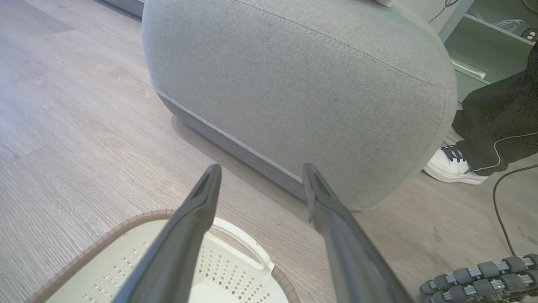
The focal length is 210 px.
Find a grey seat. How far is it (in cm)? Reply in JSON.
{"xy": [294, 84], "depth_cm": 27.7}
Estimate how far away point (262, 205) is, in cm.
45.0
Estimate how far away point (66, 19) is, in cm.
87.5
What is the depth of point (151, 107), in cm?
59.5
